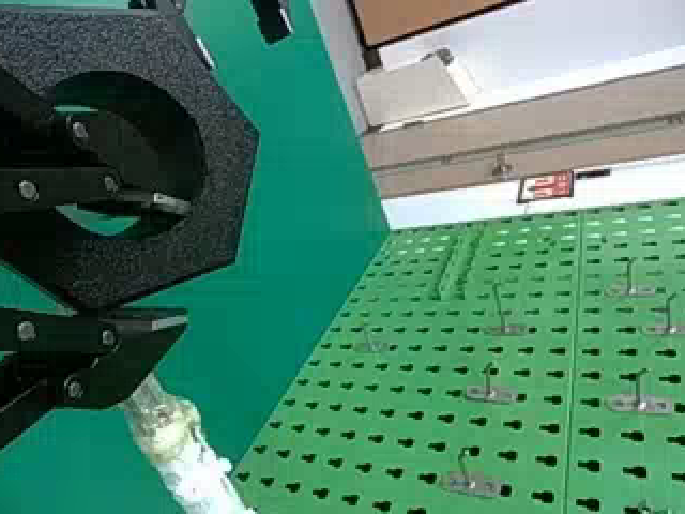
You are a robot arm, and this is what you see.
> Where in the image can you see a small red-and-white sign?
column 544, row 187
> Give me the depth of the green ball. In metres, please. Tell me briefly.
I'd need a view that shows the green ball, and this one doesn't.
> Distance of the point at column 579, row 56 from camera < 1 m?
No
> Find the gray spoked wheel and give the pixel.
This photo doesn't show any gray spoked wheel.
